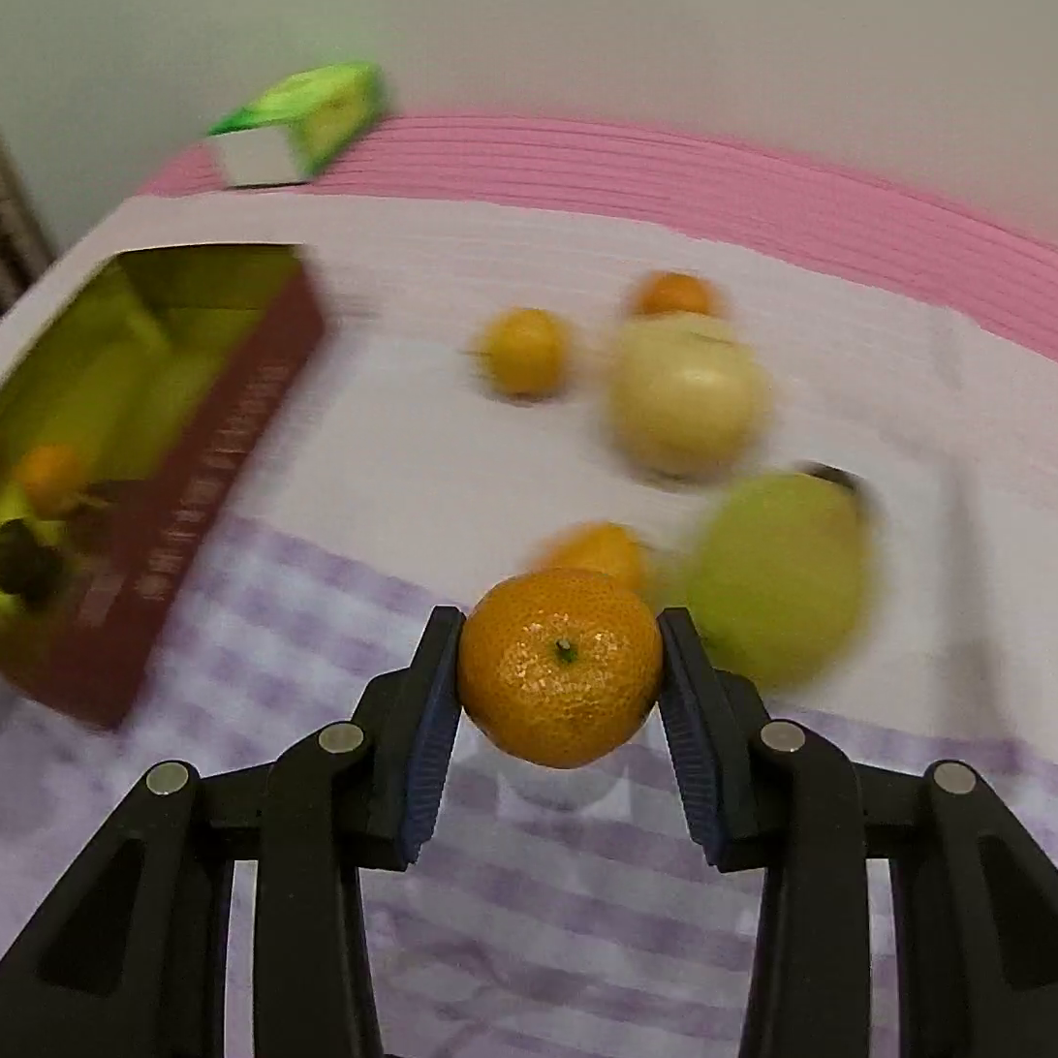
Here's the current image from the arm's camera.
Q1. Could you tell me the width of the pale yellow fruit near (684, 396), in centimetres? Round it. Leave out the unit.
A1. 6

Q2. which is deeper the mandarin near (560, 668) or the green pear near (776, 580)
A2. green pear

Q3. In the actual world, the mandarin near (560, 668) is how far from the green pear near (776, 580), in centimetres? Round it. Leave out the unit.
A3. 7

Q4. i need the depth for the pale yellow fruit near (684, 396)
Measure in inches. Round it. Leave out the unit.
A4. 8

